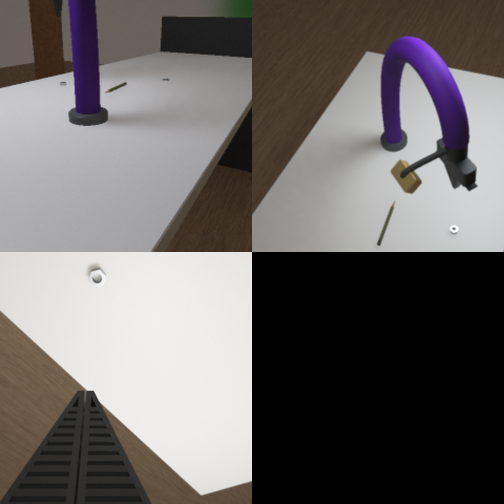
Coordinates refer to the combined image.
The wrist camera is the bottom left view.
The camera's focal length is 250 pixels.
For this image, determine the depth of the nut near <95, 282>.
31.9 cm.
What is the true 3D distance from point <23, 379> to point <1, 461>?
92.0 cm.
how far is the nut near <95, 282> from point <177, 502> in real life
255.2 cm.
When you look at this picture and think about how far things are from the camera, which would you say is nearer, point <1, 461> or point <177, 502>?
Point <1, 461>.
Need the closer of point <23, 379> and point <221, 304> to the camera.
Point <221, 304>.
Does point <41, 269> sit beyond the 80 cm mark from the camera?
No.
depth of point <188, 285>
33.7 cm.
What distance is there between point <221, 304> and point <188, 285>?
5.6 cm.
